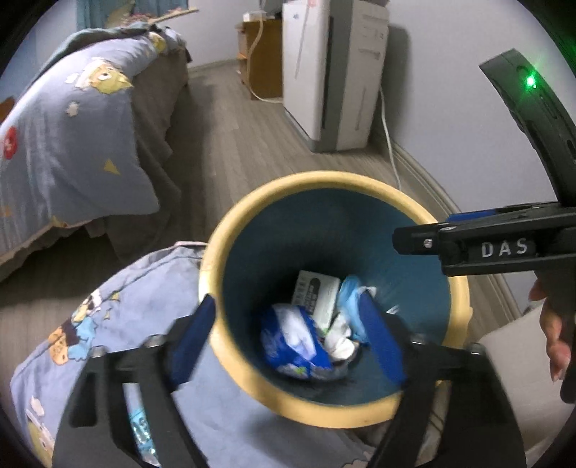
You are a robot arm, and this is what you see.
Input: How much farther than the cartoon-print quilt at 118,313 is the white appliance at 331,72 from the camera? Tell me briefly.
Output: It's 0.332 m deeper.
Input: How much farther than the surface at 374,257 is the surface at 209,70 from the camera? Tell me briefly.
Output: It's 1.528 m deeper.
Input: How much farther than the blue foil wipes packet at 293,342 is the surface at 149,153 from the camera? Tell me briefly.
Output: It's 0.159 m deeper.
